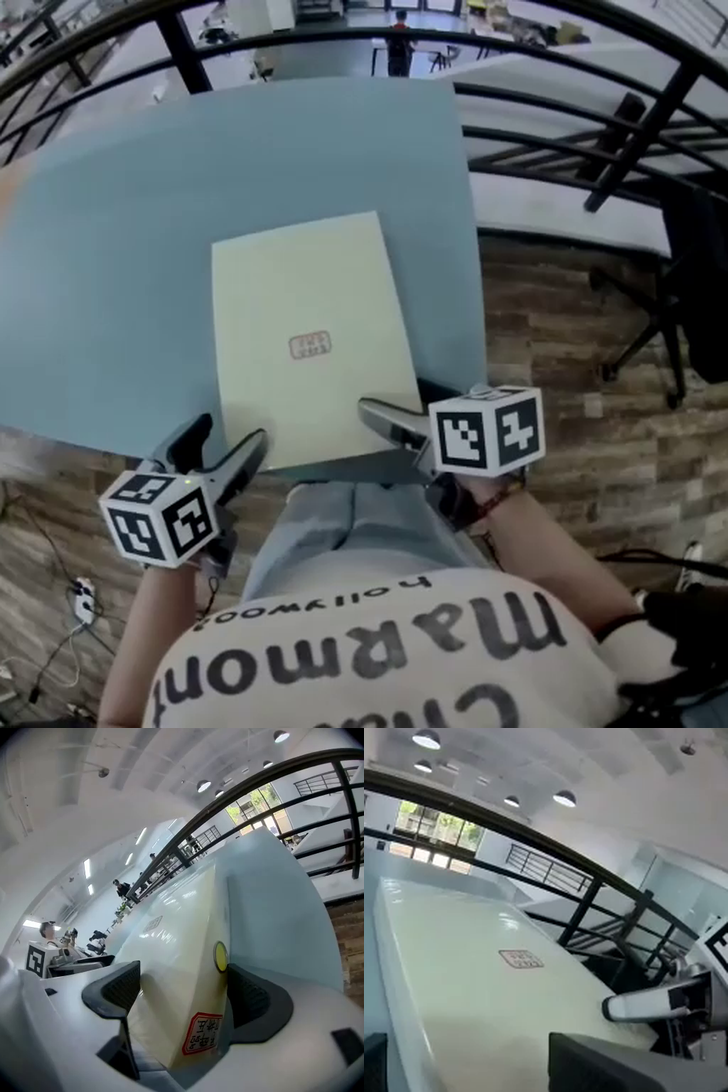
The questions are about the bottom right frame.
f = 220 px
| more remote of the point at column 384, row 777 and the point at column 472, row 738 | The point at column 472, row 738. |
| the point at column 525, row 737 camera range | 12.9 ft. |
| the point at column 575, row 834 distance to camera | 19.4 ft. |
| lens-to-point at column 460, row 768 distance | 16.0 ft. |
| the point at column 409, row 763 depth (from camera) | 15.1 ft. |
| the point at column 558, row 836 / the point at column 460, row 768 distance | 10.5 ft. |
